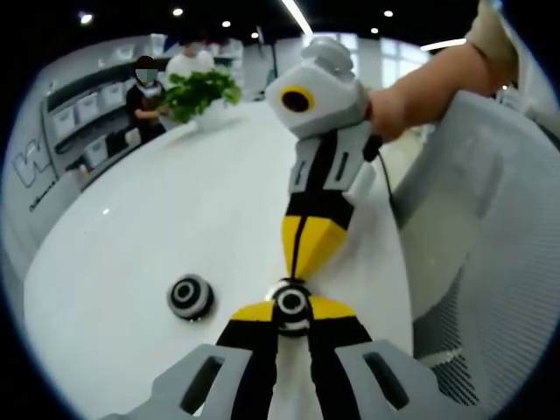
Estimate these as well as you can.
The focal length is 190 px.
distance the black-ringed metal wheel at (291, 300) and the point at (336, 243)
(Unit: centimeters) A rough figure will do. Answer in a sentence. Taking depth into account, the black-ringed metal wheel at (291, 300) and the point at (336, 243) are 5cm apart.
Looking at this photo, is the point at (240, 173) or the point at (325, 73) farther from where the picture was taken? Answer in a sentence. As for the point at (240, 173) and the point at (325, 73), the farther away is the point at (240, 173).
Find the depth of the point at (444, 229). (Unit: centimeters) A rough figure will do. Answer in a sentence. The range from the camera to the point at (444, 229) is 16cm.
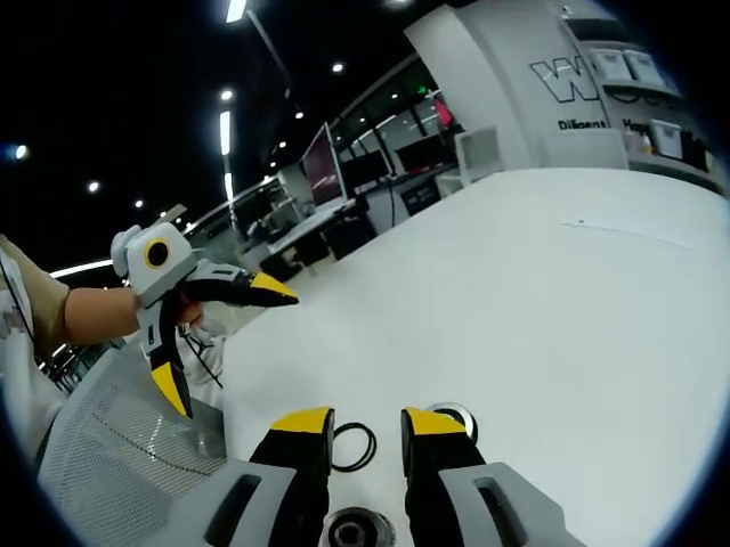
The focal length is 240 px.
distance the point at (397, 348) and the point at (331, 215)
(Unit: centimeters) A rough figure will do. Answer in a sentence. Taking depth into account, the point at (397, 348) and the point at (331, 215) are 46cm apart.
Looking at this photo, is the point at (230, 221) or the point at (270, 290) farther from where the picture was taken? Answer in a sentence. As for the point at (230, 221) and the point at (270, 290), the farther away is the point at (230, 221).
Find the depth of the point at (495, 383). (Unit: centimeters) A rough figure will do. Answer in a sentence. The range from the camera to the point at (495, 383) is 16cm.
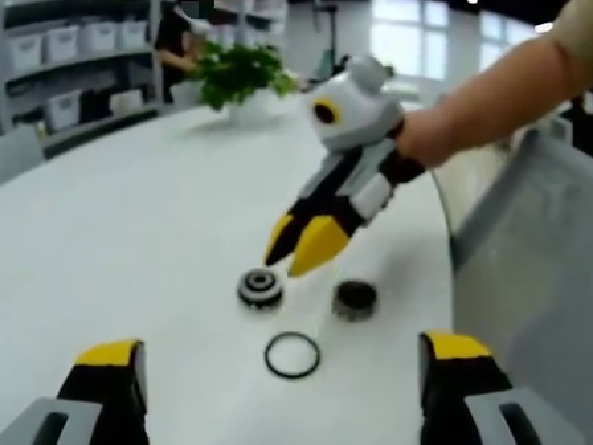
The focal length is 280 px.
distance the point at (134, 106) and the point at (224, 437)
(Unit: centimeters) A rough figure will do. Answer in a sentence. Taking depth into account, the point at (134, 106) and the point at (224, 437) are 264cm apart.
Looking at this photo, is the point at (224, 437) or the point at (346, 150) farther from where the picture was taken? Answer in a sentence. As for the point at (224, 437) and the point at (346, 150), the farther away is the point at (346, 150).
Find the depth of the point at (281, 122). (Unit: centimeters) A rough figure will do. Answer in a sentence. The range from the camera to the point at (281, 122) is 94cm.
